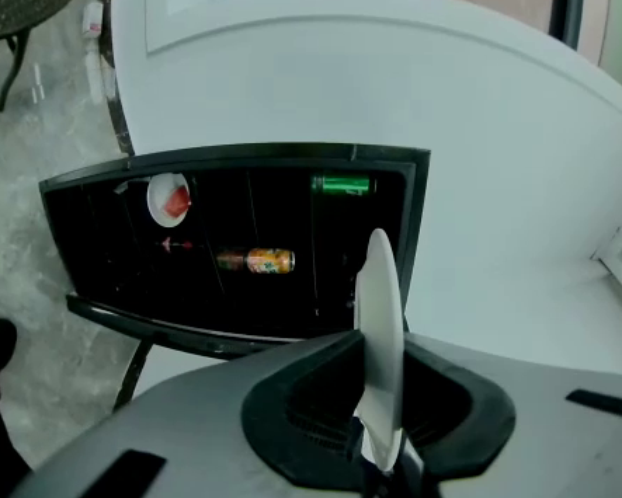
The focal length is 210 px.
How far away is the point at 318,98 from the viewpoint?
1.666ft

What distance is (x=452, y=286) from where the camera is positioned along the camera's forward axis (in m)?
0.841

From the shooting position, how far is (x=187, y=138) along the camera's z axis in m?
0.622

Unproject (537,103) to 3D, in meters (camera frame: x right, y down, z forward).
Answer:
(0.689, -0.474, 0.331)

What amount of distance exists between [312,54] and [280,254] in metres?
0.534

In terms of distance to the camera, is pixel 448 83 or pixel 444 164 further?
pixel 444 164

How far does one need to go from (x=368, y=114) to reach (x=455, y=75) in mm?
282

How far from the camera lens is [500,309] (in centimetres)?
69.6

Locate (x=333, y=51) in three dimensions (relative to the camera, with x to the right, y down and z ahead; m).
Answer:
(0.027, -0.511, 0.421)

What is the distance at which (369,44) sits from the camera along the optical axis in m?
0.391

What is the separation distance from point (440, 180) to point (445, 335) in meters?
0.605

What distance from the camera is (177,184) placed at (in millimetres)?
539

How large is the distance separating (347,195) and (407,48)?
17.34 inches

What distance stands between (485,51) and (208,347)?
102.7 cm

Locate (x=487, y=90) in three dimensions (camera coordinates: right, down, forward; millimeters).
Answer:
(488, -471, 375)

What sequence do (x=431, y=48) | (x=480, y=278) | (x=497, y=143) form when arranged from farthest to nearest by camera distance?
(x=480, y=278) > (x=497, y=143) > (x=431, y=48)

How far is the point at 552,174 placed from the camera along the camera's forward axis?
45.1 centimetres

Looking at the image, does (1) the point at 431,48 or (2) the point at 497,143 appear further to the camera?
(2) the point at 497,143

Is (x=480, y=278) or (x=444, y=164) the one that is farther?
(x=480, y=278)

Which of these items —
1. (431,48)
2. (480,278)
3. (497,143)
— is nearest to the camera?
(431,48)

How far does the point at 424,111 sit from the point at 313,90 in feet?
1.057

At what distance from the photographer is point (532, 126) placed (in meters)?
0.385

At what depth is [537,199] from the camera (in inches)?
21.04
